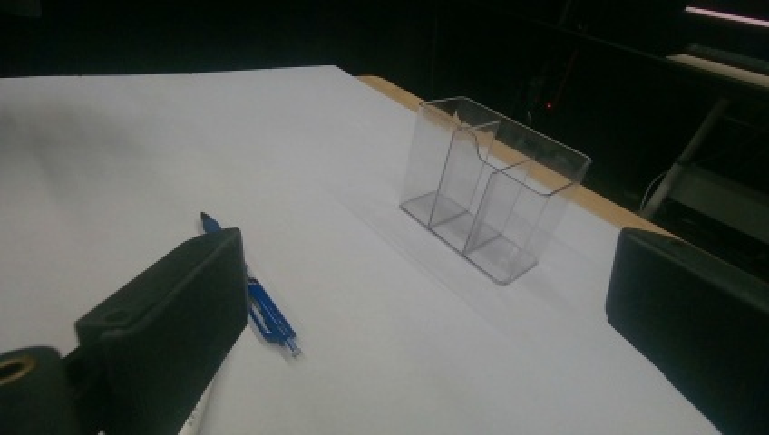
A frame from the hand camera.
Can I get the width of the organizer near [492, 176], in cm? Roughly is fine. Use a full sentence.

Width-wise, the organizer near [492, 176] comes in at 13 cm.

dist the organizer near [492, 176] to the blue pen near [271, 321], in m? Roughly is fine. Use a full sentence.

The 3D distance between the organizer near [492, 176] and the blue pen near [271, 321] comes to 0.18 m.

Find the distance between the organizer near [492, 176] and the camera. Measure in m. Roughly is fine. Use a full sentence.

The range from the camera to the organizer near [492, 176] is 0.28 m.

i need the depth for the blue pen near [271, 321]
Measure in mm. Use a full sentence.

The depth of the blue pen near [271, 321] is 239 mm.

